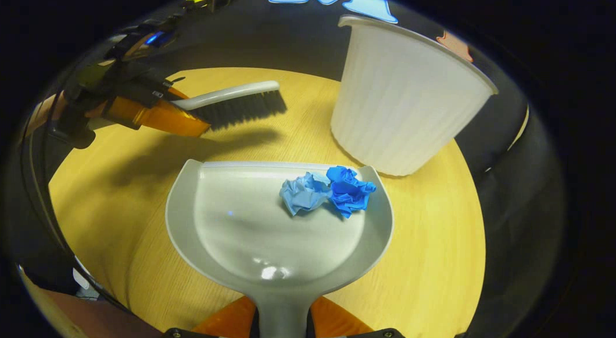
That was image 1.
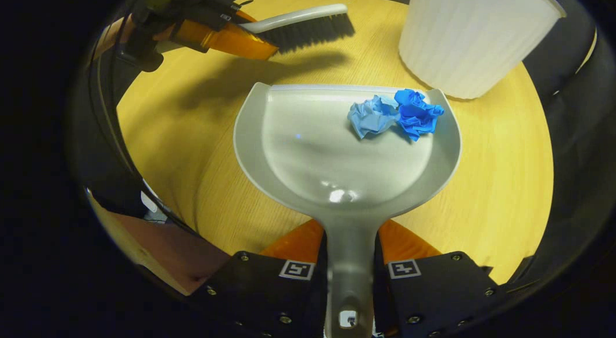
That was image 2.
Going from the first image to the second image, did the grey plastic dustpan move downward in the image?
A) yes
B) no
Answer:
B
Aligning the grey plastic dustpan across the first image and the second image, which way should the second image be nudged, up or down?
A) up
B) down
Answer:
B
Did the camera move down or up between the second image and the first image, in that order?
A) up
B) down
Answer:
A
